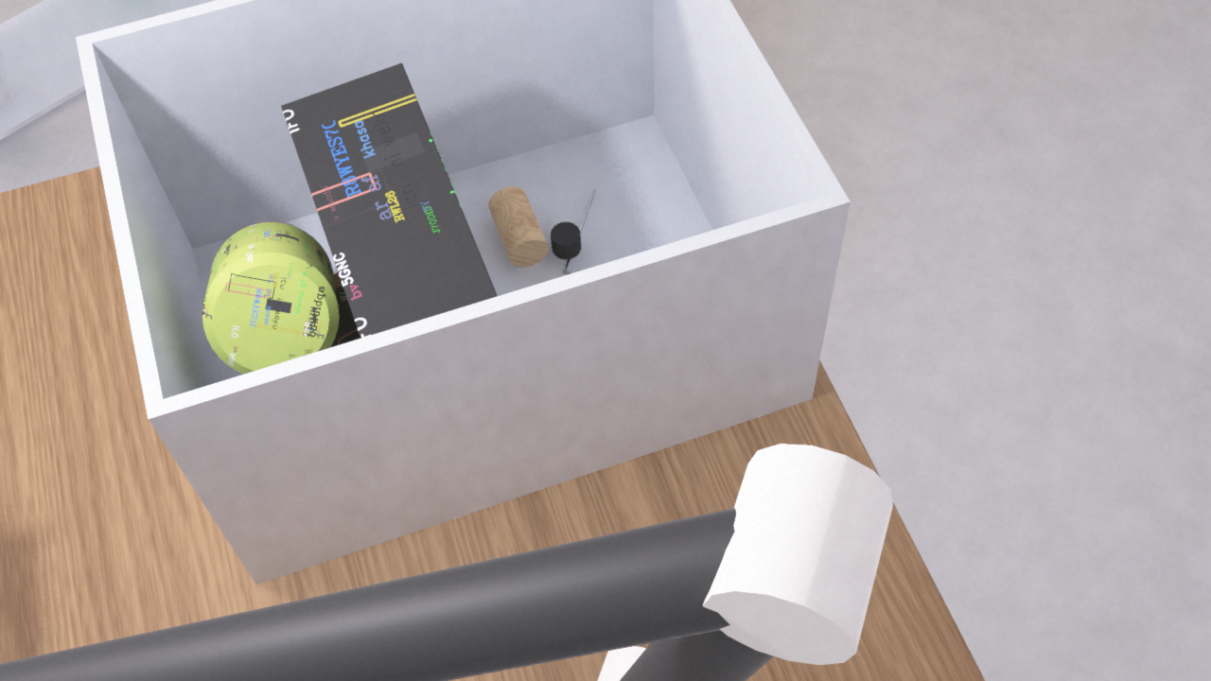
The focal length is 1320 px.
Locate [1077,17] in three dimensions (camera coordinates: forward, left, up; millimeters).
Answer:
(2087, -747, 512)

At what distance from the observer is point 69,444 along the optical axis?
931 mm

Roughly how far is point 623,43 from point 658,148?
3.79 inches

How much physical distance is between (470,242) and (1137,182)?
4.650 ft

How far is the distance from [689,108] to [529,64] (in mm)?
125

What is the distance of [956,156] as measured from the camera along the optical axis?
1.938 metres

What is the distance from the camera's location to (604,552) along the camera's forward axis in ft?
1.586

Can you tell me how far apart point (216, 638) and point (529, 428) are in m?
0.326

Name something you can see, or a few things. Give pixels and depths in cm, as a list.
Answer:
- box [386,202]: 79.6 cm
- cap [566,240]: 98.6 cm

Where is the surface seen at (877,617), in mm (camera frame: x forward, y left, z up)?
(842, -174, -177)

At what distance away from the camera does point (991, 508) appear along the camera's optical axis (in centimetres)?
162.8

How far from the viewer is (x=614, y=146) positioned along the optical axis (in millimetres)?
1063

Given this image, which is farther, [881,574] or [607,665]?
[881,574]

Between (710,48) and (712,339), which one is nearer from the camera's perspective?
(712,339)

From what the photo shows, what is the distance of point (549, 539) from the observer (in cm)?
87.9

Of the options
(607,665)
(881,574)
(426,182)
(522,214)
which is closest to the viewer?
(607,665)

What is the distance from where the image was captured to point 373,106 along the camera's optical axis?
83.0 centimetres

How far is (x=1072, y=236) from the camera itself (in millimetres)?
1851
